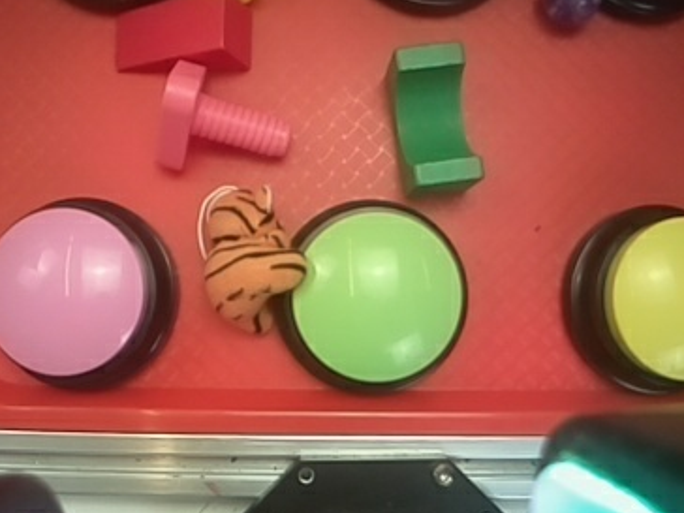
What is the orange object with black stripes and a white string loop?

A tiger-striped plush toy

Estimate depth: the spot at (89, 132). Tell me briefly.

Maybe 28.8 centimetres.

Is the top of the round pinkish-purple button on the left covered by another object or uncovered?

The top of the pinkish-purple button is uncovered.

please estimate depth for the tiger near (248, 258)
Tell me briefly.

About 25.0 centimetres from the camera.

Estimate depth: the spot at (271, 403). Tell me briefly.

27.1 centimetres, roughly.

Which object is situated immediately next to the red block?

The pink toy bolt

